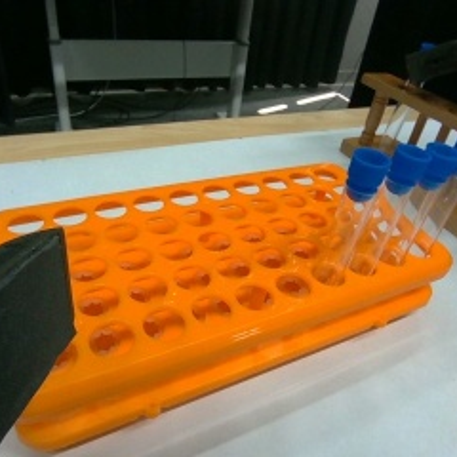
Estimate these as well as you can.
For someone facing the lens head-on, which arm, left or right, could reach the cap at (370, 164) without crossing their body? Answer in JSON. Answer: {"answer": "left"}
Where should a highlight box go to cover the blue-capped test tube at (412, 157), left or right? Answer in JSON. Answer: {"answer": "right"}
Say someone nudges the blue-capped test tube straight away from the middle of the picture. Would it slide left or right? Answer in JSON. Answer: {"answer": "right"}
